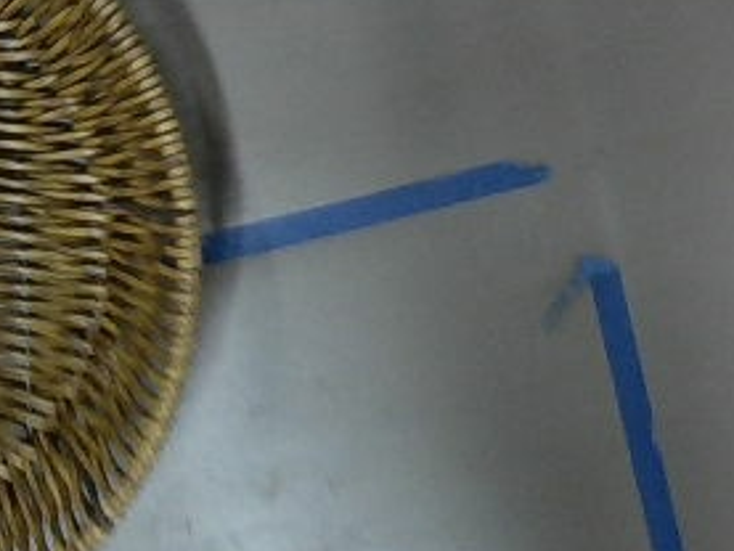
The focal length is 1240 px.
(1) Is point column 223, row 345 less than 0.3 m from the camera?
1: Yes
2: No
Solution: 2
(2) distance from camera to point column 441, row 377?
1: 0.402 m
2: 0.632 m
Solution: 1
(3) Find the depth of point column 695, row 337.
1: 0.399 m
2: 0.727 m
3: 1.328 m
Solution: 1
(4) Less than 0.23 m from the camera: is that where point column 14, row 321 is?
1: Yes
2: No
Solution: 2
